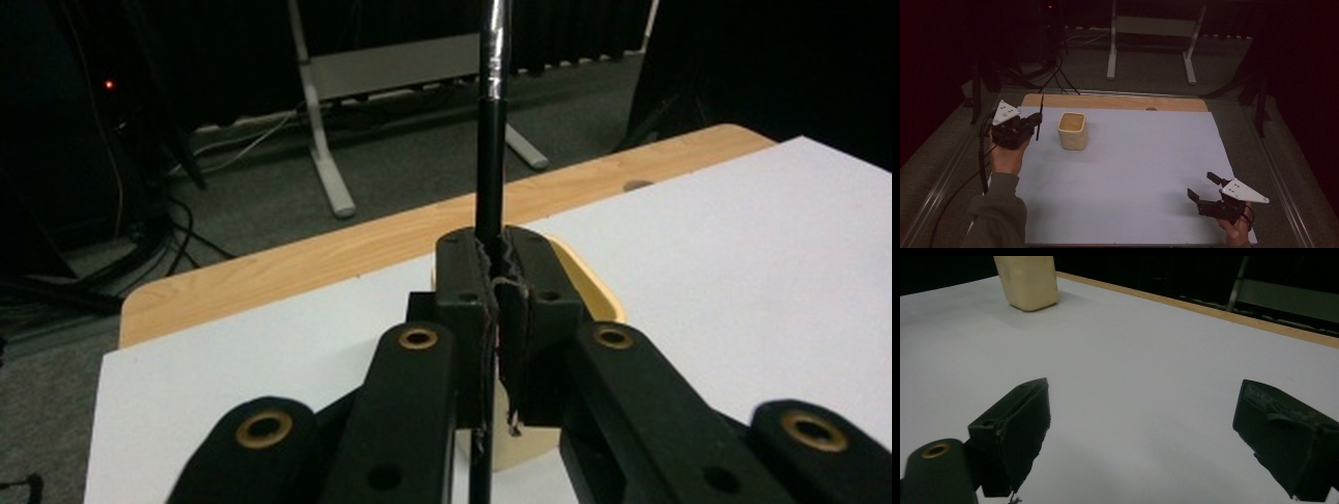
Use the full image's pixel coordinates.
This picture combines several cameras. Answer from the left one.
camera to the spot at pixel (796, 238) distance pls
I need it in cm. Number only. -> 43.6
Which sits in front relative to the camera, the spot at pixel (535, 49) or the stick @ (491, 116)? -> stick @ (491, 116)
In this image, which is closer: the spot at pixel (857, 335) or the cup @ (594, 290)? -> cup @ (594, 290)
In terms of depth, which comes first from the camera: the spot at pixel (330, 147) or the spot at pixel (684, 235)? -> spot at pixel (684, 235)
